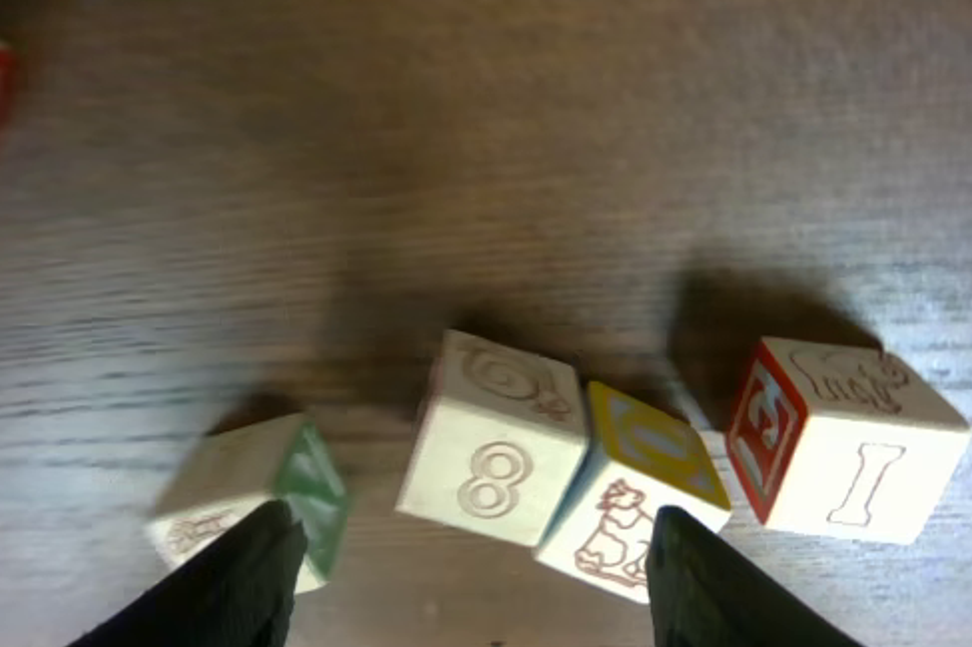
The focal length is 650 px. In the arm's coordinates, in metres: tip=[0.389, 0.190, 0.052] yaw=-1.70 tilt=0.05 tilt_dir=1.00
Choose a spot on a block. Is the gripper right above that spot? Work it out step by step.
Block: pixel (849, 438)
Going straight down, the gripper lands at: (476, 422)
Gap right in the image: about 0.070 m
Gap up in the image: about -0.001 m
Image right, in the arm's axes = (cos(yaw), sin(yaw)) = (cos(-1.70), sin(-1.70)) = (-0.129, -0.992)
Image up, in the arm's axes = (-sin(yaw), cos(yaw)) = (0.992, -0.129)
Move = gap right * image right + gap up * image up = 0.070 * (-0.129, -0.992) + (-0.001) * (0.992, -0.129) = (-0.010, -0.069) m
Target = tip + move = (0.389, 0.190) + (-0.010, -0.069) = (0.379, 0.121) m
Length of the move = sqrt((-0.010)^2 + (-0.069)^2) = 0.070 m
Lined up (within 0.02 m)? 0.070 >= 0.02, so no
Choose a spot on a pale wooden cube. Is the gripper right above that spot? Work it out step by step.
Pale wooden cube: pixel (499, 450)
Going straight down, the gripper lands at: (476, 422)
Gap right in the image: about 0.005 m
Gap up in the image: about -0.005 m
Image right, in the arm's axes = (cos(yaw), sin(yaw)) = (cos(-1.70), sin(-1.70)) = (-0.129, -0.992)
Image up, in the arm's axes = (-sin(yaw), cos(yaw)) = (0.992, -0.129)
Move = gap right * image right + gap up * image up = 0.005 * (-0.129, -0.992) + (-0.005) * (0.992, -0.129) = (-0.006, -0.004) m
Target = tip + move = (0.389, 0.190) + (-0.006, -0.004) = (0.383, 0.186) m
Length of the move = sqrt((-0.006)^2 + (-0.004)^2) = 0.007 m
Lined up (within 0.02 m)? 0.007 < 0.02, so yes
